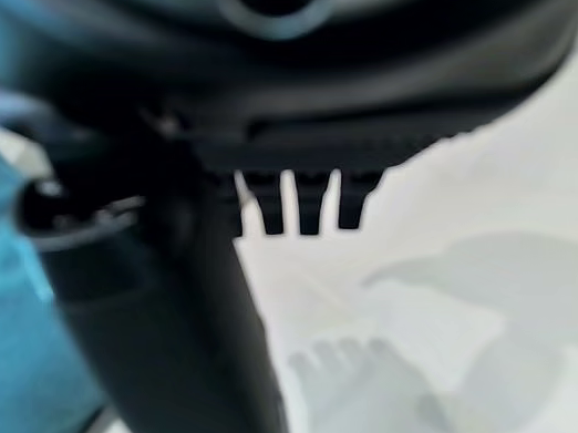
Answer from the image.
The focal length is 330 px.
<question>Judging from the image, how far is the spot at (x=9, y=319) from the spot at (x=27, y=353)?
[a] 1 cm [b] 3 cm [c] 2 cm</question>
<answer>[b]</answer>
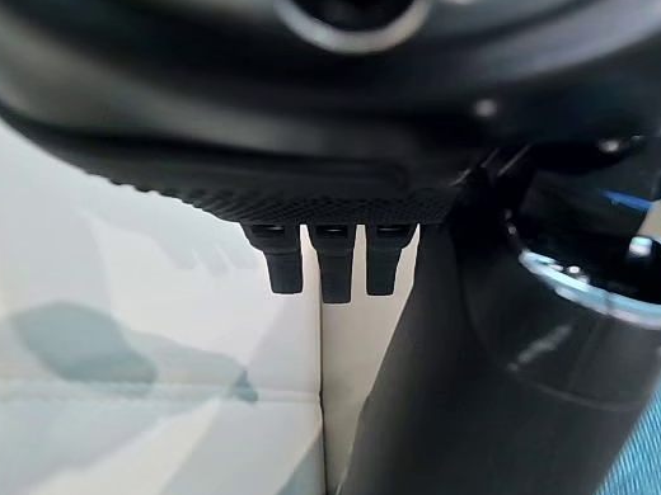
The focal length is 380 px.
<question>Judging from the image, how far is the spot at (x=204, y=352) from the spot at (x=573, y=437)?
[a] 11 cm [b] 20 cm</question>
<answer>[b]</answer>
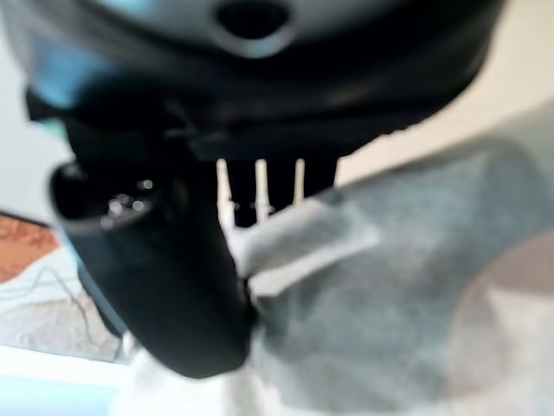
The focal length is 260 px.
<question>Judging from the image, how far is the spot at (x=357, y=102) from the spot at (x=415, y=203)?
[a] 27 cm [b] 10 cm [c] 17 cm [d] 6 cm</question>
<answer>[d]</answer>
